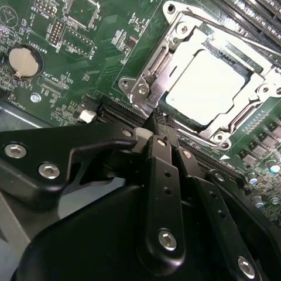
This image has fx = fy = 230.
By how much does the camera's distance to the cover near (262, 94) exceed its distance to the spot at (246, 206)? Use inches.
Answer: Roughly 2.2 inches
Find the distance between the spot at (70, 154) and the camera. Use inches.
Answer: Roughly 3.2 inches
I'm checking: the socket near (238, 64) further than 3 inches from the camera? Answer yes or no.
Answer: Yes
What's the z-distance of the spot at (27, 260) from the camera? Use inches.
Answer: Roughly 2.0 inches
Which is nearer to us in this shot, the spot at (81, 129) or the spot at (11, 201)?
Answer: The spot at (11, 201)
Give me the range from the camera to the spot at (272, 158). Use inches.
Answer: Roughly 7.5 inches
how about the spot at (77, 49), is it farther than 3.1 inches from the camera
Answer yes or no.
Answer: Yes
